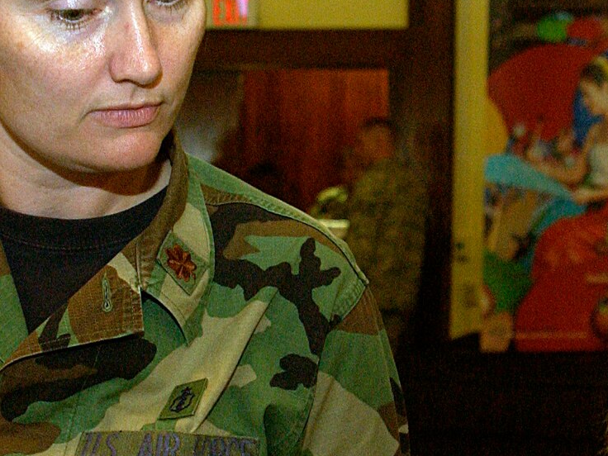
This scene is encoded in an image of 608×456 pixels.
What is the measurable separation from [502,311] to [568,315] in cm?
34

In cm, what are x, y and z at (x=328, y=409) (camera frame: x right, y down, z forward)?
(3, 19, 140)

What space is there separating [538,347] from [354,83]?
184 centimetres

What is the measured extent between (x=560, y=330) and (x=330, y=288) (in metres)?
5.55

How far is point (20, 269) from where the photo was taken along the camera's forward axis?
1.49m

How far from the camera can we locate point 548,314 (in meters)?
6.85

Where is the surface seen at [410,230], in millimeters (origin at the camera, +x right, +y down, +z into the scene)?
(500, 14, 6405)

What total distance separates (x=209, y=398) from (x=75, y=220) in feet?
0.89

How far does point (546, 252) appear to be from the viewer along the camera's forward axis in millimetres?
6962

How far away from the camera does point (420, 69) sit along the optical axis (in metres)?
7.42

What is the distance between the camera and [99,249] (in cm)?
149

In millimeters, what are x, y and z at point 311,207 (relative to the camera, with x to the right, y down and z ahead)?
(41, -112, 7641)

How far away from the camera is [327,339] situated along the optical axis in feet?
4.62

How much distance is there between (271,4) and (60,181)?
634 cm

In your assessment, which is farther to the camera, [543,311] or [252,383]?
[543,311]

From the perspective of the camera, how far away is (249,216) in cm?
151

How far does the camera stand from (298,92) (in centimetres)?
770

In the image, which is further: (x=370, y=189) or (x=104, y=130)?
(x=370, y=189)

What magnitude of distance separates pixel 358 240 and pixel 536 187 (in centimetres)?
120

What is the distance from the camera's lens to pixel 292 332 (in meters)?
1.40

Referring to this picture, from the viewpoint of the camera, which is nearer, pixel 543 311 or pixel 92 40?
pixel 92 40
